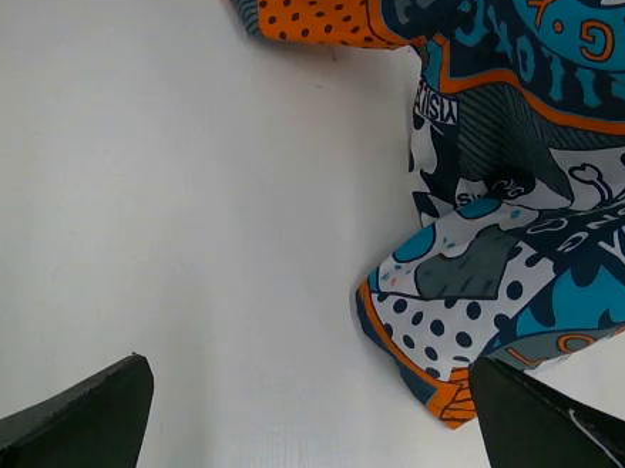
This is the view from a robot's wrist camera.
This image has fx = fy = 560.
(1) What's the distance from the claw tips to the fabric at <592, 140>?
Solution: 24.2 cm
